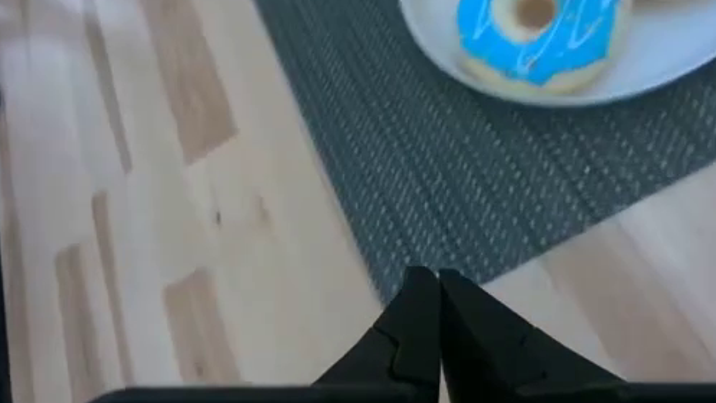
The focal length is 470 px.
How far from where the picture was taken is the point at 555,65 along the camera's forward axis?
0.21 metres

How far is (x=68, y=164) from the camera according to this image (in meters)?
0.39

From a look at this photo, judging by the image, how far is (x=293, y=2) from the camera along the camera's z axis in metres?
0.33

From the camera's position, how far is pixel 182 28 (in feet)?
1.23

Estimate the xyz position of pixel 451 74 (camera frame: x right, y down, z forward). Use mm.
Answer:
(49, -67, 242)

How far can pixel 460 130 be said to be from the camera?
0.834ft

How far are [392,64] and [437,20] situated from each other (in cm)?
3.6

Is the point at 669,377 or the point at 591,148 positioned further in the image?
the point at 591,148

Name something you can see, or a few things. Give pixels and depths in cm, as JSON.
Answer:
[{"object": "cyan donut", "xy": [542, 9], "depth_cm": 21.8}]

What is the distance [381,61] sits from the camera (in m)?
0.29

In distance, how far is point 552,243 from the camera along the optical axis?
8.59 inches

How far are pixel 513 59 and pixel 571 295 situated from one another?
0.11m

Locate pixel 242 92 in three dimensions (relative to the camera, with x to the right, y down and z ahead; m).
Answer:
(-0.079, -0.075, 0.330)

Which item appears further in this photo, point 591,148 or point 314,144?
point 314,144

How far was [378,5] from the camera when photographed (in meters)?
0.30

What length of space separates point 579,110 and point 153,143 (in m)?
0.29

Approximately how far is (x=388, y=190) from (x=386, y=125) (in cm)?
4.0

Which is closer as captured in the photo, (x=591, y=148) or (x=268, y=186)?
(x=591, y=148)
